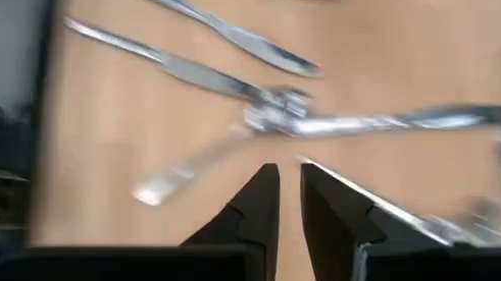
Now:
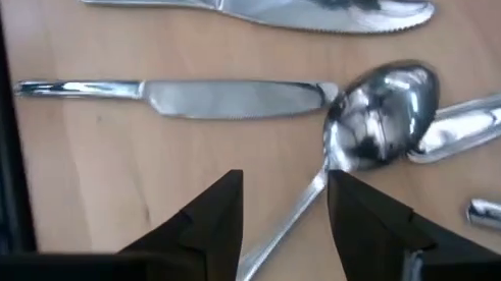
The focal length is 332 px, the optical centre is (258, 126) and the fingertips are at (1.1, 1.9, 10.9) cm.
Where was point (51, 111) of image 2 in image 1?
[86, 47]
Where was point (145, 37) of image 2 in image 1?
[169, 27]
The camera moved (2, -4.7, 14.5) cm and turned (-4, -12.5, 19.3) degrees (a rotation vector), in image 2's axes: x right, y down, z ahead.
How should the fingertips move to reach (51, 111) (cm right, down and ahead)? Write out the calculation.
Same point in image 1: (86, 47)
Lens distortion: small
Without the rotation = (86, 47) rotated by (4, 12.5, -19.3) degrees = (149, 76)
Parallax in x = 149 - 51 = 98 px
Pixels from centre = 149 - 258 = -109 px
Depth = (focal length * move right - pixels from centre * move ahead) / parallax = (332 * 2 - (-109) * 14.5) / 98 = (664 - (-1580.5)) / 98 = 2244.5 / 98 = 22.9 cm
Right of the camera = (x - centre x) * depth / focal length = (51 - 258) * 22.9 / 332 = -14.3 cm
Down from the camera = (y - centre y) * depth / focal length = (111 - 126) * 22.9 / 332 = -1.0 cm
Offset = (right, down, depth) - fingertips = (-14.3, -1.0, 22.9) - (1.1, 1.9, 10.9) = (-15.4, -2.9, 12.0) cm
Between the fingers? no
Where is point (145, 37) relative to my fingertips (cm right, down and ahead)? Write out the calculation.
Same point in image 1: (169, 27)
Lens distortion: small
Without the rotation = (169, 27) rotated by (4, 12.5, -19.3) degrees = (211, 29)
Parallax in x = 211 - 145 = 66 px
Pixels from centre = 211 - 258 = -47 px
Depth = (focal length * move right - pixels from centre * move ahead) / parallax = (332 * 2 - (-47) * 14.5) / 66 = (664 - (-681.5)) / 66 = 1345.5 / 66 = 20.4 cm
Right of the camera = (x - centre x) * depth / focal length = (145 - 258) * 20.4 / 332 = -6.9 cm
Down from the camera = (y - centre y) * depth / focal length = (37 - 126) * 20.4 / 332 = -5.5 cm
Offset = (right, down, depth) - fingertips = (-6.9, -5.5, 20.4) - (1.1, 1.9, 10.9) = (-8.0, -7.4, 9.5) cm
Between the fingers? no
